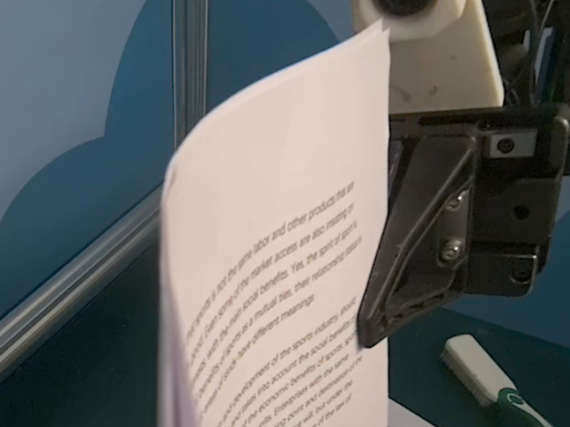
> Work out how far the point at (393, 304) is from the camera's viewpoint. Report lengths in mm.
The point at (393, 304) sits 241 mm from the camera.
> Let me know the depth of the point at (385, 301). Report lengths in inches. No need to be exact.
The distance from the camera to the point at (385, 301) is 9 in.
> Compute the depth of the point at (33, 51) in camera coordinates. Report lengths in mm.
The camera is separated from the point at (33, 51) by 597 mm.
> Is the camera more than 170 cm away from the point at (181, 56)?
no
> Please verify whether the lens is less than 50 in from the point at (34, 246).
yes
